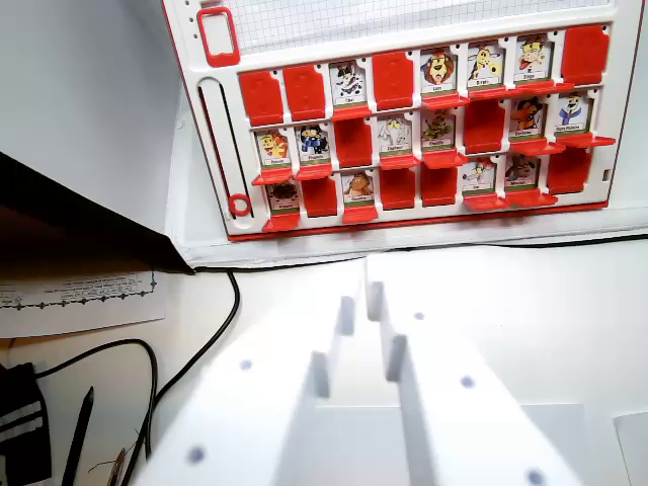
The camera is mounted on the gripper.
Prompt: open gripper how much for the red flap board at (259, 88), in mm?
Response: 28mm.

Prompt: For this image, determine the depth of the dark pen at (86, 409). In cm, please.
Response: 29.1cm.

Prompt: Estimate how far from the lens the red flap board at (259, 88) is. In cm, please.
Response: 25.9cm.

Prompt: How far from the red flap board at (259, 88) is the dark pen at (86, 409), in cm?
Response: 29.6cm.

